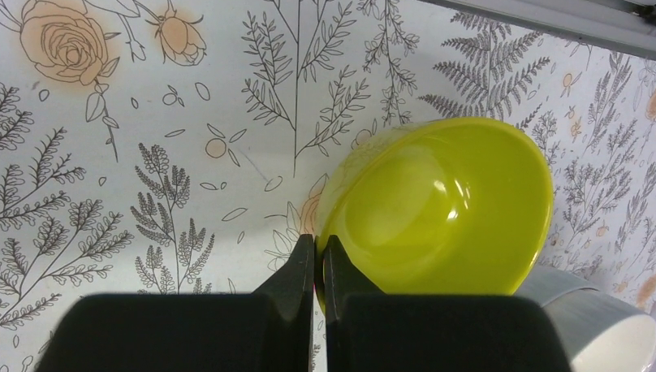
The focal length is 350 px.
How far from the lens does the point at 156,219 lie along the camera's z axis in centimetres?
16.0

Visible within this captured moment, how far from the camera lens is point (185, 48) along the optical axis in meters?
0.142

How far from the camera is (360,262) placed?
185 mm

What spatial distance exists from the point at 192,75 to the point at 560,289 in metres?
0.229

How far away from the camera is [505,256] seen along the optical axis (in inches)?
6.84

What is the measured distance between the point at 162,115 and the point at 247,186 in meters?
0.049

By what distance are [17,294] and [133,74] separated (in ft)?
0.351

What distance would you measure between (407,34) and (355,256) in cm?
11.8

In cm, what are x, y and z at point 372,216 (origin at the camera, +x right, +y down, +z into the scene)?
(2.3, 1.6, 18.5)

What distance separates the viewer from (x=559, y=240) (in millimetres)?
302

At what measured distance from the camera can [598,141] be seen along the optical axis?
0.277 m

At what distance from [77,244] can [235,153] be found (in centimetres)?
7.9

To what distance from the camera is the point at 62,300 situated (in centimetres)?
15.5

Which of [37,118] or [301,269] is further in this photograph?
[37,118]

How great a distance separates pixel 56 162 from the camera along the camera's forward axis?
0.137m

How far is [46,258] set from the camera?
0.482 feet

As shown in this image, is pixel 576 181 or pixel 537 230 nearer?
pixel 537 230

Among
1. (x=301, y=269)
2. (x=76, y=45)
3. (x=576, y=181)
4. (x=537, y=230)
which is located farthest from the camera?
(x=576, y=181)

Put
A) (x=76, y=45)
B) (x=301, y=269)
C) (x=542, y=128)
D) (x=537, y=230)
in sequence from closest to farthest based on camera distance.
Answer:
(x=301, y=269), (x=76, y=45), (x=537, y=230), (x=542, y=128)

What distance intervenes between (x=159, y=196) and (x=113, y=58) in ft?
0.194

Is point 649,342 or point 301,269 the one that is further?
point 649,342

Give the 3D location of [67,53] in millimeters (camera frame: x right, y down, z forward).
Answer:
(-96, -49, 128)

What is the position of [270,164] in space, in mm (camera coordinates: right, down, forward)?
(-28, -11, 173)
